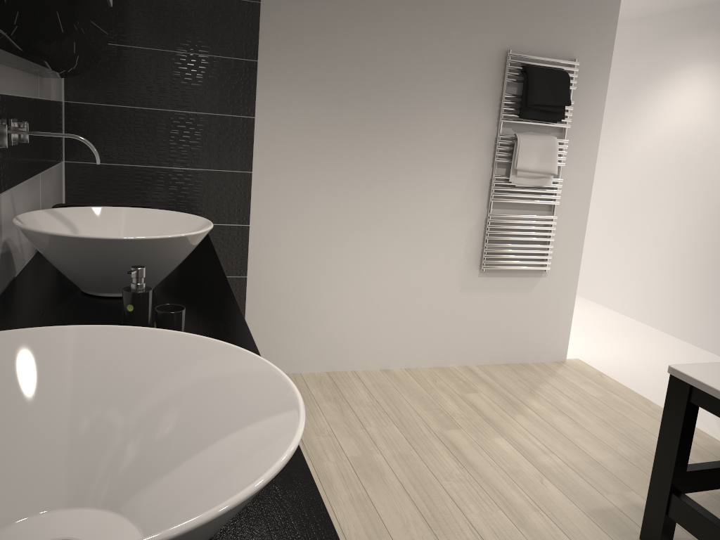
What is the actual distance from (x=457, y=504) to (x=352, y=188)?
172 cm

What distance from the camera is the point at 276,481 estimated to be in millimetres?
960

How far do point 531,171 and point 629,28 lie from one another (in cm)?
269

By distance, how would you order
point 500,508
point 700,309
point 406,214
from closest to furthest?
point 500,508 → point 406,214 → point 700,309

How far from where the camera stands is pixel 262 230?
10.9 feet

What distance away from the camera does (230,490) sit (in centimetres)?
69

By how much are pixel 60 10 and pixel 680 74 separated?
15.9 ft

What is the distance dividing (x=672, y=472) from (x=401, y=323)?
178 cm

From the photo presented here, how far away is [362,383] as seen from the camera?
3.49m

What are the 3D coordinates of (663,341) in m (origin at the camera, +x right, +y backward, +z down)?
(2.32, -4.77, 0.70)

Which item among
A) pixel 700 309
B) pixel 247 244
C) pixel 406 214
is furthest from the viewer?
pixel 700 309

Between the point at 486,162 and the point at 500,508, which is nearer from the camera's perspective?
the point at 500,508

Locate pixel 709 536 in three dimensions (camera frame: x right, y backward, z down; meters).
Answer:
(1.13, -2.02, 0.93)

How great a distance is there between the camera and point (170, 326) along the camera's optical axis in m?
1.31

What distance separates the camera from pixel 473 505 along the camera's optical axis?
2.42m

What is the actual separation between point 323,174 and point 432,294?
989 mm

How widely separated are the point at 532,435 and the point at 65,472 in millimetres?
2590

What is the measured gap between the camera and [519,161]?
3.60m

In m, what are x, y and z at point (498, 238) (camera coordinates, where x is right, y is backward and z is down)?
(0.83, -3.73, -0.06)

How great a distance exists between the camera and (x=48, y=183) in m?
2.55

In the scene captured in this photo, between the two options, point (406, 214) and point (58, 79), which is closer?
point (58, 79)

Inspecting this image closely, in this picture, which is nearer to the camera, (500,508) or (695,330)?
(500,508)

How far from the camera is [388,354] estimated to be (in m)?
3.71
